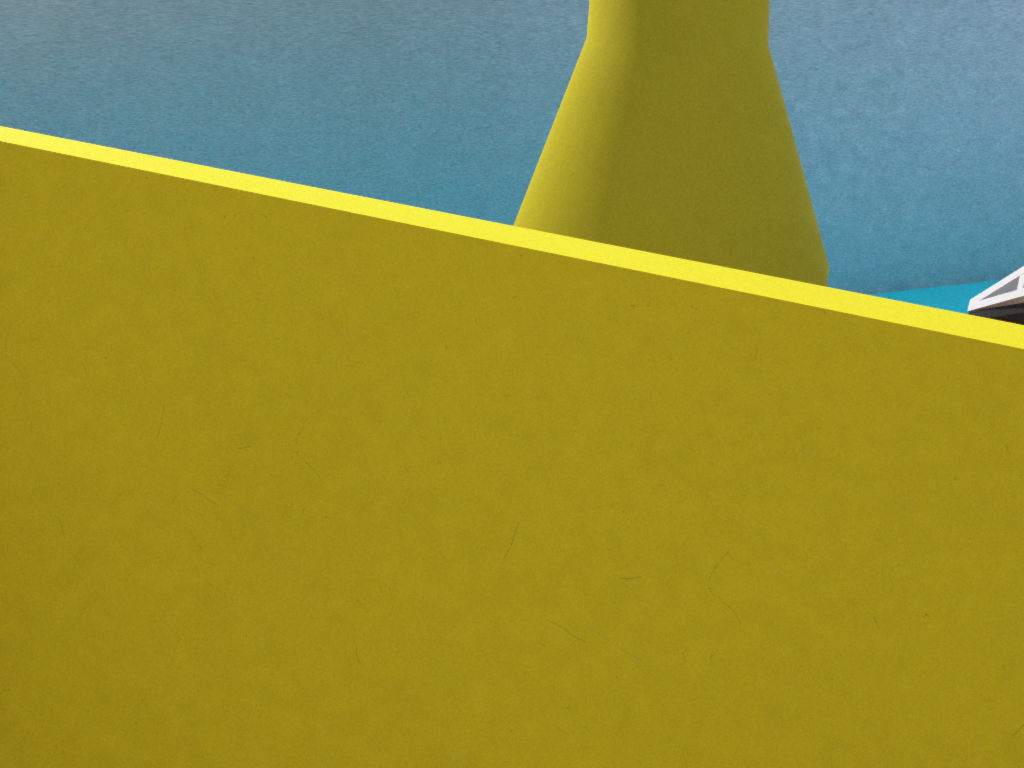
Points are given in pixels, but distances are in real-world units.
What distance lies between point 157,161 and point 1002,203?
309.8 centimetres

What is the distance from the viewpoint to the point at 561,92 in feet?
8.55

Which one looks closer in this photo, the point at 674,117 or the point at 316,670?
the point at 316,670

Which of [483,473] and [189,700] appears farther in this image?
[189,700]

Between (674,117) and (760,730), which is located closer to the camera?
(760,730)

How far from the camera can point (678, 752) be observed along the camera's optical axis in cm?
15.8

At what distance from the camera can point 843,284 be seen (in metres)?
2.98

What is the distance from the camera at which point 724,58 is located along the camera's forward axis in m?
0.25

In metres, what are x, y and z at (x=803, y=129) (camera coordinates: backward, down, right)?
(-2.825, -0.491, 0.562)

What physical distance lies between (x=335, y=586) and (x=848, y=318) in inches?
3.15

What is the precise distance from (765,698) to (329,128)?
238.3 centimetres

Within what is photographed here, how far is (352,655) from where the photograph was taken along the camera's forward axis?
186mm

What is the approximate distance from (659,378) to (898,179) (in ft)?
9.63

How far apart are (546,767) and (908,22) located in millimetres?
2872

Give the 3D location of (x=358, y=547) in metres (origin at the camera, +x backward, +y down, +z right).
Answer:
(-0.179, 0.020, -0.019)

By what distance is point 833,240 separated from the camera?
2938mm

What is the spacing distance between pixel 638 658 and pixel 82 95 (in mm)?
2295

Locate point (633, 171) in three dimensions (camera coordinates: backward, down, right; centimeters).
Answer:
(-24.6, -3.6, 2.0)

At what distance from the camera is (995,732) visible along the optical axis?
0.444ft

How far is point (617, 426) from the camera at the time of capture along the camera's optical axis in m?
0.15

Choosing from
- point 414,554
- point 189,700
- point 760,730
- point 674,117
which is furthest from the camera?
point 674,117

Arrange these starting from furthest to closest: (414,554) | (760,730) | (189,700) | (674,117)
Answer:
(674,117), (189,700), (414,554), (760,730)

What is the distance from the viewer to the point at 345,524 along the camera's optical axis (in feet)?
0.59
